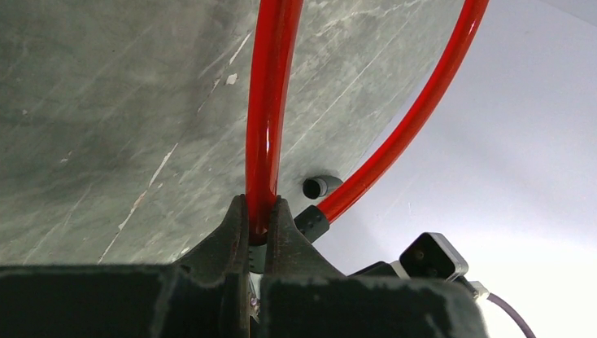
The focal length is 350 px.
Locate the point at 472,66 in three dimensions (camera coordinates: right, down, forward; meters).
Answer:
(0.353, -0.209, 0.727)

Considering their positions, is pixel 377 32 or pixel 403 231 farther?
pixel 403 231

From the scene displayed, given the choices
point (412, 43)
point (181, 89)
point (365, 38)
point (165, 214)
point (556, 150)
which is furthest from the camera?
point (556, 150)

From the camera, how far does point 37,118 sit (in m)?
0.092

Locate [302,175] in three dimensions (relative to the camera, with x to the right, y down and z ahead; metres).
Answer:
(0.004, 0.007, 0.393)

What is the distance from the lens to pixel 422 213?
74.2 cm

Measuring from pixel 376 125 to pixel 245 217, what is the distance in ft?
1.697

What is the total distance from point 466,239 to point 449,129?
22.3 cm

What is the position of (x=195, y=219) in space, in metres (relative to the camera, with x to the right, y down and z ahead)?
(-0.067, 0.033, 0.226)

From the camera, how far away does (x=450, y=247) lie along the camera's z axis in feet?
1.015

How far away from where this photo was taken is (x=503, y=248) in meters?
0.699

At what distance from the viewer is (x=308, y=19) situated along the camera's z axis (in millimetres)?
179

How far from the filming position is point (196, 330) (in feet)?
0.146

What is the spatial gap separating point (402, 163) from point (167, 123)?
67.4cm

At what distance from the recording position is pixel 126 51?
3.99 inches

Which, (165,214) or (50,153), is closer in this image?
(50,153)

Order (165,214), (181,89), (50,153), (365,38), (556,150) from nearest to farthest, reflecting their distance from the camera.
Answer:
(50,153), (181,89), (165,214), (365,38), (556,150)

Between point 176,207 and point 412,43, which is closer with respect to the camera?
point 176,207

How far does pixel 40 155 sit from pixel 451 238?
0.749 meters

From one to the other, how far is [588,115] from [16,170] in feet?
2.788

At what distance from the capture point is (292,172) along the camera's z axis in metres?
0.348

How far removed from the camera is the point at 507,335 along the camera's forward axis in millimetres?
690

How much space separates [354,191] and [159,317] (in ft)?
0.554
